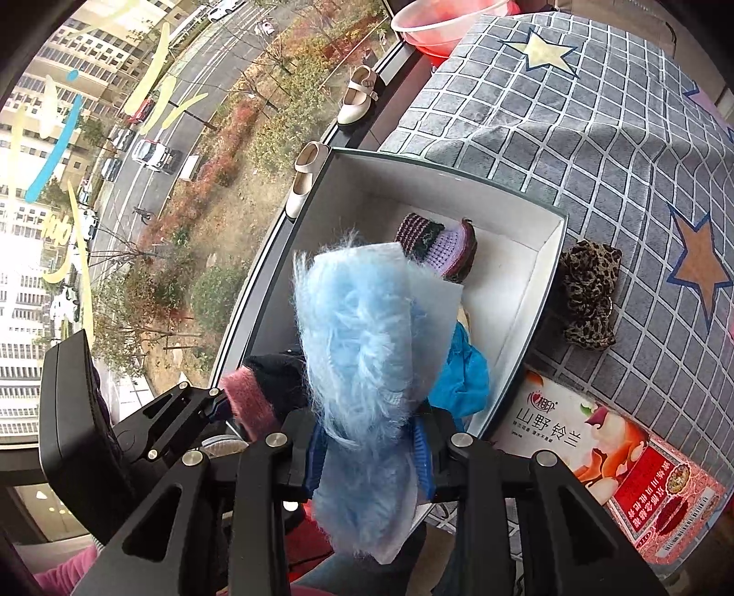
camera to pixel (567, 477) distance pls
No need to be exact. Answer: It's about 53 mm away.
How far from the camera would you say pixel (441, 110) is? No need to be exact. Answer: It's about 279 mm away.
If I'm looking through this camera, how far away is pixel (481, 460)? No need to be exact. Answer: It's 67 mm away.
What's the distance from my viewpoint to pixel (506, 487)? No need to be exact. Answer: Estimated at 62 mm.
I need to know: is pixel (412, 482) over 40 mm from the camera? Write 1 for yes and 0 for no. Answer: 1
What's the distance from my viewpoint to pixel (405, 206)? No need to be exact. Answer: Around 291 mm.
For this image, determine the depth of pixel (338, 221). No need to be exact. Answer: Depth: 280 mm.
